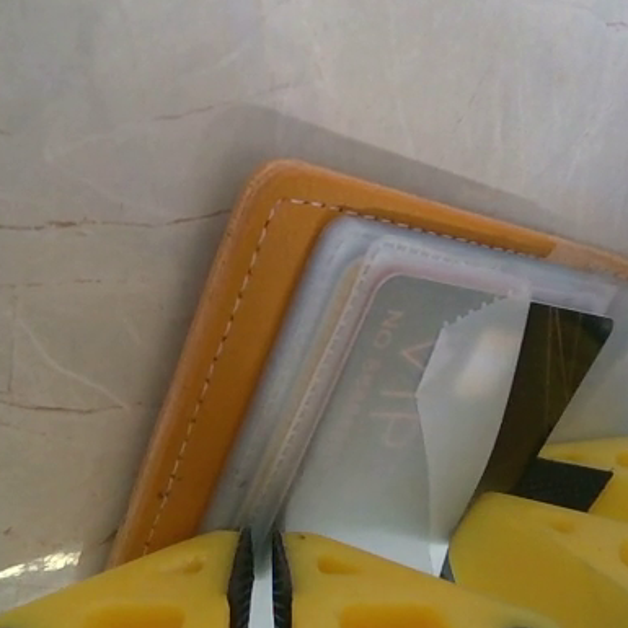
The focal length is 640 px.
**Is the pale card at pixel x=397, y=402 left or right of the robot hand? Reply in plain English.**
Right, that's it.

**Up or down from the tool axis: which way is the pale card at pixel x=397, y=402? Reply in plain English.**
Move up.

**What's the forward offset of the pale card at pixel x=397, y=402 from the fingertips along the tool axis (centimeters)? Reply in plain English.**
0.9 cm or so.

